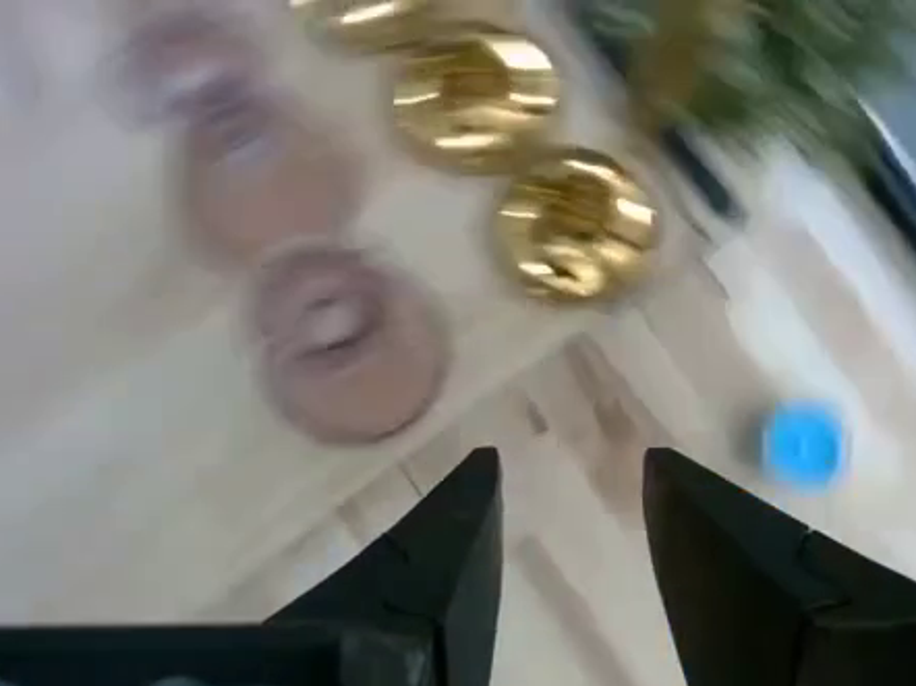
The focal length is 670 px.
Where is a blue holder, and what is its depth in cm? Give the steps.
Location: (803, 444)
Edges: (755, 444), (846, 444)
Apparent size = 846 - 755 = 91 px
Actual size ~ 5.6 cm
Depth = focal length * actual size / apparent size = 670 * 5.6 / 91 = 41.2 cm
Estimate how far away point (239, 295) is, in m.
0.259
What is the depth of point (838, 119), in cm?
32.1
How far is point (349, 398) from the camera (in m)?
0.257
